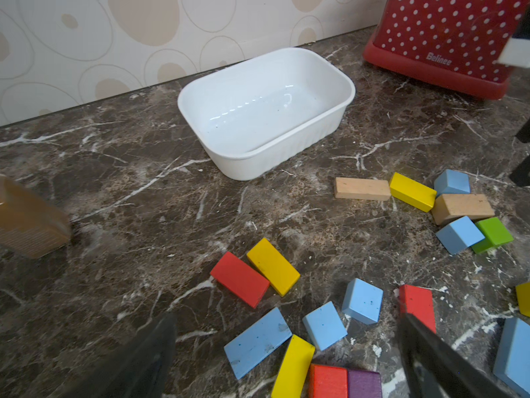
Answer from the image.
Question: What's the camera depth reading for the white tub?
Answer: Roughly 391 millimeters.

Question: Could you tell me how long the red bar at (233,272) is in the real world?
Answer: Roughly 60 millimeters.

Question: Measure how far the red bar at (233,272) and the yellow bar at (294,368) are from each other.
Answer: Roughly 104 millimeters.

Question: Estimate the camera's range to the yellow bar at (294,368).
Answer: Roughly 204 millimeters.

